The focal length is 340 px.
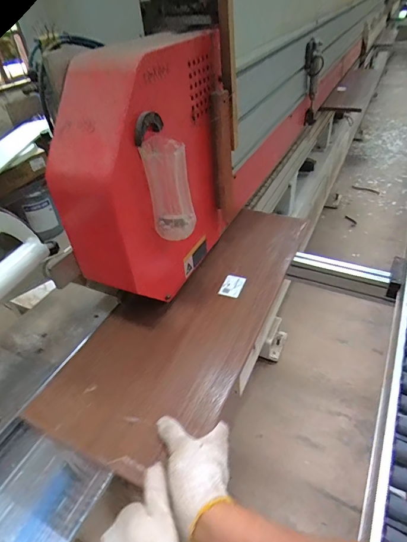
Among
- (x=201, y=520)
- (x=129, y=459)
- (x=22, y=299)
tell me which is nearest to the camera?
(x=201, y=520)

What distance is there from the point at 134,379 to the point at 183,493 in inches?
8.25

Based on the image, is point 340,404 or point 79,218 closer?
point 79,218

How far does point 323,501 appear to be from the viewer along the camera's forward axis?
1232 mm

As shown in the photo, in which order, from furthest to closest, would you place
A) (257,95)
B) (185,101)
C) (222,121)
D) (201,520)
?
(257,95)
(222,121)
(185,101)
(201,520)

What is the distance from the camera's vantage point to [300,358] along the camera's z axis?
5.541ft

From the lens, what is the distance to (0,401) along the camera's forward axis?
54.5 cm

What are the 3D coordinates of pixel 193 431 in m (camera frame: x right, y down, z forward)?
(-0.015, 0.240, 0.509)

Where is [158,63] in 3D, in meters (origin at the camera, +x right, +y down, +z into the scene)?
(-0.063, -0.288, 0.473)

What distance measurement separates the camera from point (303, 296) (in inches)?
68.73

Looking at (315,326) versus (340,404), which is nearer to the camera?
(340,404)

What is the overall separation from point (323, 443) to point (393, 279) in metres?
0.863

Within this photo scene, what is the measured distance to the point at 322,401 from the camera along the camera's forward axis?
153.5 centimetres

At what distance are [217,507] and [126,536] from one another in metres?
0.101

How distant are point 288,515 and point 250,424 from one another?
339mm

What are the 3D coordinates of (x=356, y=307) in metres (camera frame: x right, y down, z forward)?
(0.773, 0.185, 1.728)

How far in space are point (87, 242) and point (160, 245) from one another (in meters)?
0.117

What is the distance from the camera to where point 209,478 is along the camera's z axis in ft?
1.338

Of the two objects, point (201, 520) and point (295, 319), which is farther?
point (295, 319)

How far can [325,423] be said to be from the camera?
144.8 centimetres

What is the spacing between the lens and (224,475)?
435mm

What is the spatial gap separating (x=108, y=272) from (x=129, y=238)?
3.15 inches

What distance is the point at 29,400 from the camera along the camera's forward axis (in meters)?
0.533
